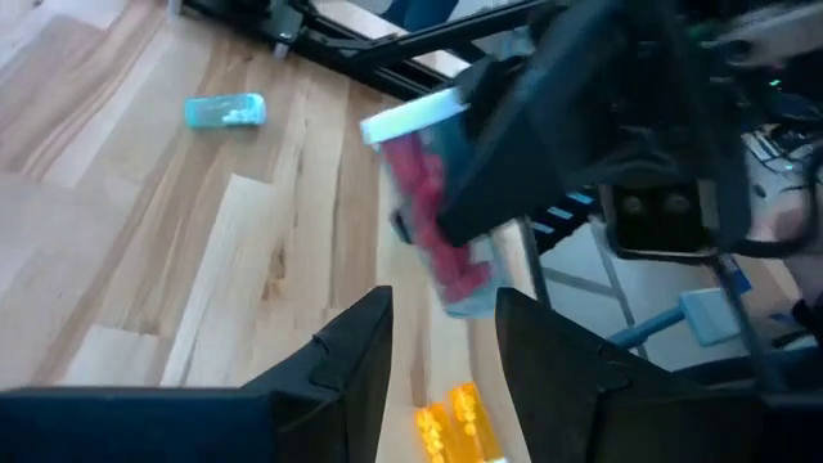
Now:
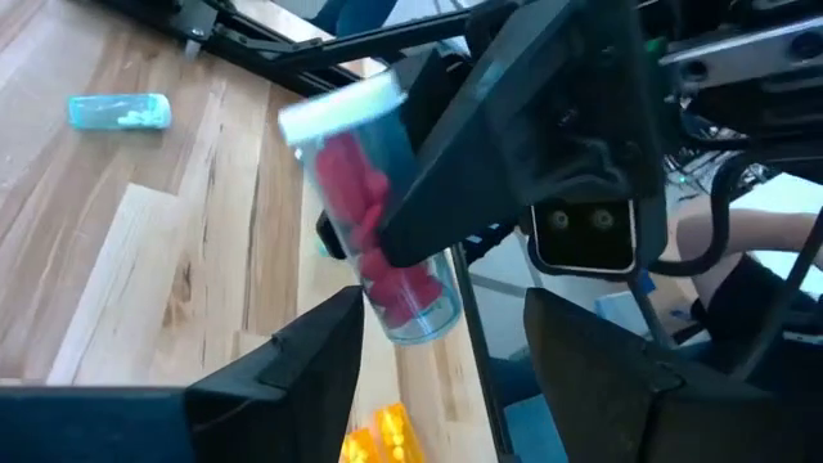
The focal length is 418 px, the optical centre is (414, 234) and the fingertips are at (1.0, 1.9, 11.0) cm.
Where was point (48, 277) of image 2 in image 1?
[174, 253]
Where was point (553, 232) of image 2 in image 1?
[626, 218]
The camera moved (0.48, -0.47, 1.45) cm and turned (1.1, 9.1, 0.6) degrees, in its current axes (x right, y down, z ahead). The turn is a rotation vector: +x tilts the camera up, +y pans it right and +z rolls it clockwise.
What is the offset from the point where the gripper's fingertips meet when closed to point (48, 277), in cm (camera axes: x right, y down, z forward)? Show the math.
In image 1: (174, 253)
Lens distortion: small, but there's too little parallax to triangulate reliably
Depth ≈ 23.6 cm
Right of the camera ≈ -21.0 cm
Down from the camera ≈ 2.4 cm
Offset = (right, down, depth) − fingertips = (-21.0, 2.4, 23.6) − (1.0, 1.9, 11.0) = (-22.0, 0.5, 12.6) cm
Between the fingers? no
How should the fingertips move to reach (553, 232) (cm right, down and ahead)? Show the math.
In image 1: (626, 218)
Lens distortion: small
Without the rotation = (626, 218) rotated by (-1.1, -9.1, -0.6) degrees = (548, 225)
Parallax in y = 225 − 232 = -7 px, too small to triangulate
Depth ≈ 14.3 cm
Right of the camera = (x − centre x) × depth / focal length = (553 − 414) × 14.3 / 418 = 4.8 cm
Down from the camera = (y − centre y) × depth / focal length = (232 − 234) × 14.3 / 418 = -0.1 cm
Offset = (right, down, depth) − fingertips = (4.8, -0.1, 14.3) − (1.0, 1.9, 11.0) = (3.8, -2.0, 3.3) cm
Between the fingers? no
